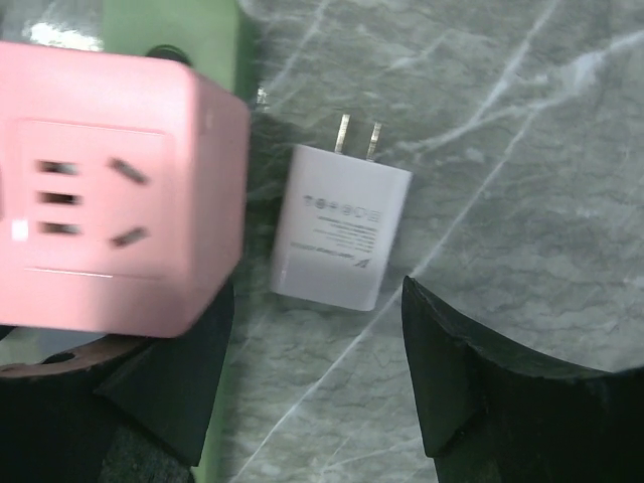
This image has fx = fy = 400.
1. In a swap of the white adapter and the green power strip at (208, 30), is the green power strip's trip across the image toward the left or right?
right
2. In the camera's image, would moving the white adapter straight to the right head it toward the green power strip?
no
